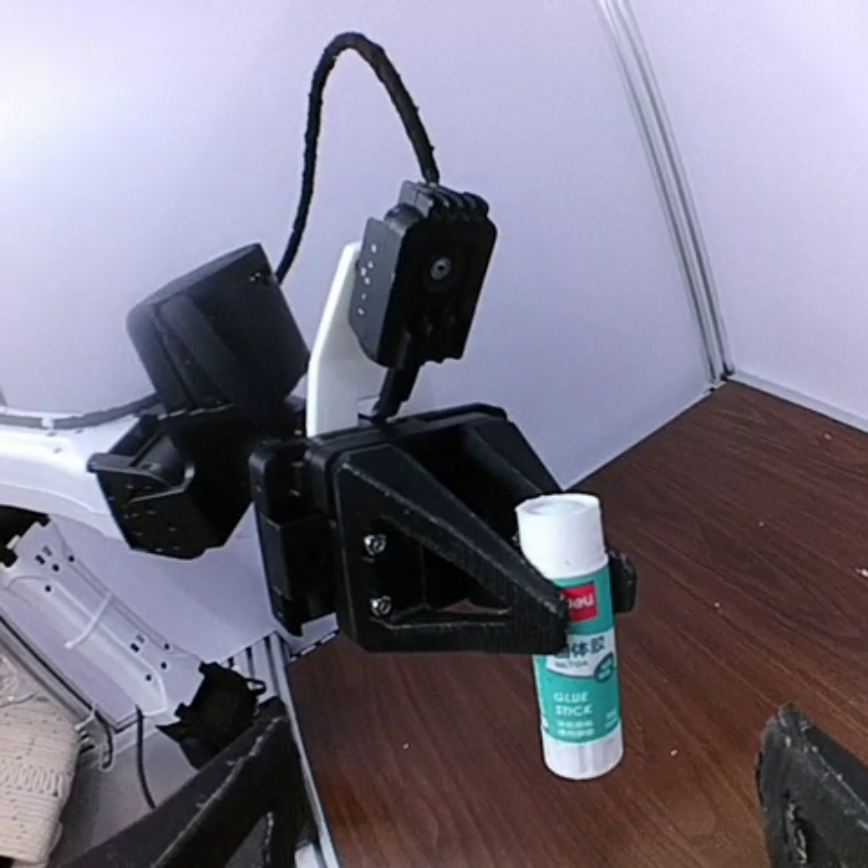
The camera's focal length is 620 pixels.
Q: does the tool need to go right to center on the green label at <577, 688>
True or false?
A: true
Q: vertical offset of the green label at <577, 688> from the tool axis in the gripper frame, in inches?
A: Move the gripper 1.5 inches down.
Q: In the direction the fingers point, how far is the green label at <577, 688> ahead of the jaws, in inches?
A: About 2.0 inches, forward only.
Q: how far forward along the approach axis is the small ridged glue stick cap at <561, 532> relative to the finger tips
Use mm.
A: 66 millimeters along the approach axis.
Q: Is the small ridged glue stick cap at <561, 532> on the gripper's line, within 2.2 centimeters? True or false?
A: true
